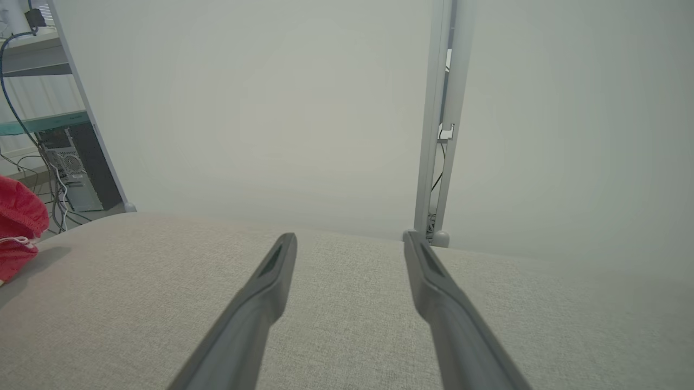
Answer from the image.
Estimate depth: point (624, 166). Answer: Maybe 50.2cm.
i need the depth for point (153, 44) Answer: I'd estimate 64.7cm.
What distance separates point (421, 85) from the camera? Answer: 54.6cm or so.
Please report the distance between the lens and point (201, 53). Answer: About 63.0cm.
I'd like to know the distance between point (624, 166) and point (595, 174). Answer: It's about 4.9cm.
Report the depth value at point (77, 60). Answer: Close to 71.7cm.
